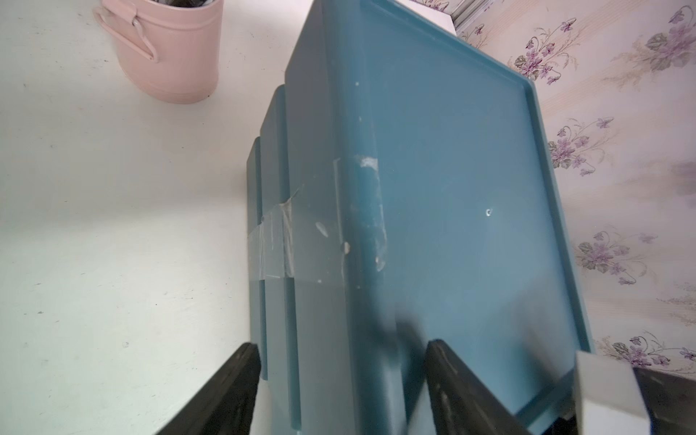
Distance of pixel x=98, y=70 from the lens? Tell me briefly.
The range from the camera to pixel x=98, y=70 is 9.5 inches.
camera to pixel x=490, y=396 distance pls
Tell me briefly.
From the lens, pixel x=490, y=396 is about 2.6 inches away.
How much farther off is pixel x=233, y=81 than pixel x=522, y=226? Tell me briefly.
Relative to the camera, pixel x=233, y=81 is deeper than pixel x=522, y=226 by 5.5 inches.
